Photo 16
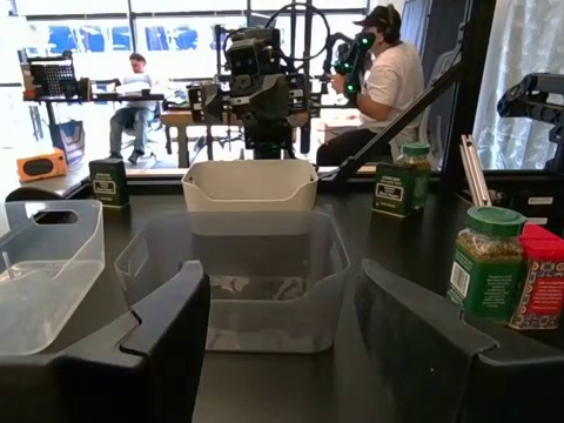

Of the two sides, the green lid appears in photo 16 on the right.
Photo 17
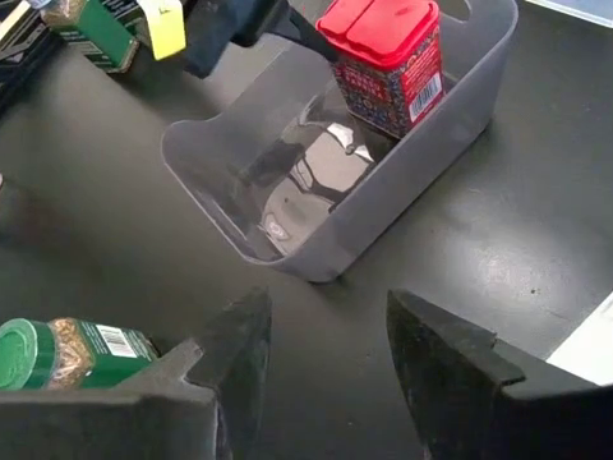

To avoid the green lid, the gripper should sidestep right.
